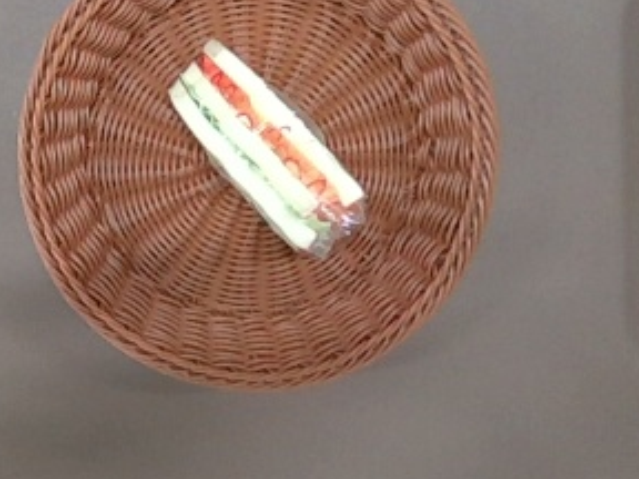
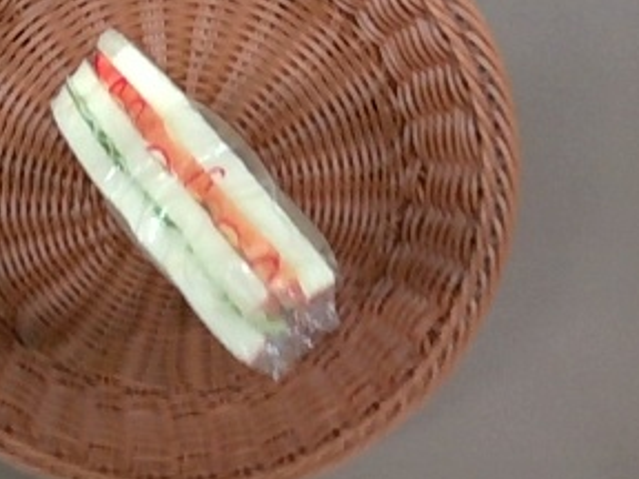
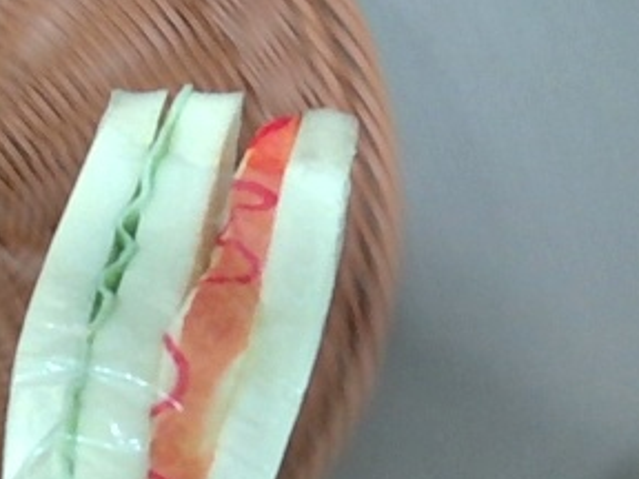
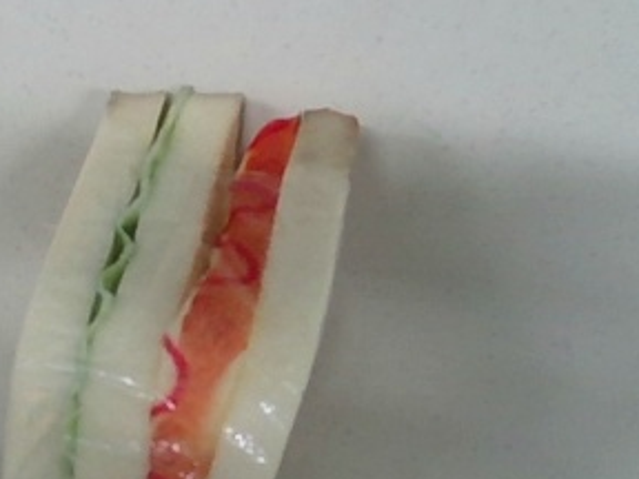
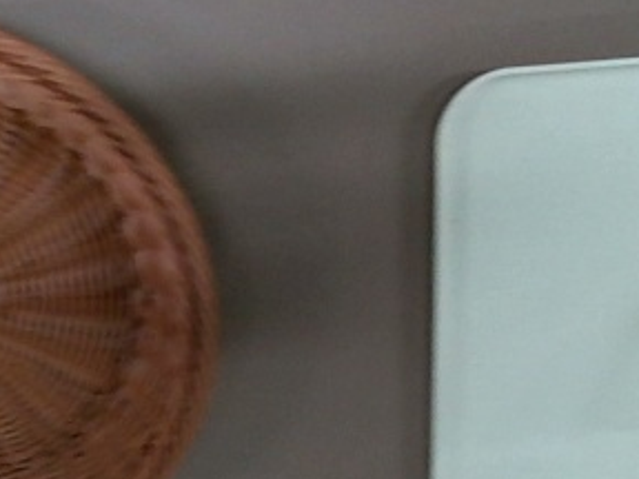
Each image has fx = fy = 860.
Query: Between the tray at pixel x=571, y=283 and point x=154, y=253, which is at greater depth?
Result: the tray at pixel x=571, y=283
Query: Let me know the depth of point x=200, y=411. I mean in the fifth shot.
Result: 40.2 centimetres
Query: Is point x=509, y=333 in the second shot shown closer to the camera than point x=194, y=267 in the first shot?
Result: yes
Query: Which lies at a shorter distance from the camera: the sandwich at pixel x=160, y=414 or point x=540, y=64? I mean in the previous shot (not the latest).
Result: the sandwich at pixel x=160, y=414
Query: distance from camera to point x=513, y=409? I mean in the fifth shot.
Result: 49.1 centimetres
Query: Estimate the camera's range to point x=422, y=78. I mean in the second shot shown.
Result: 38.8 centimetres
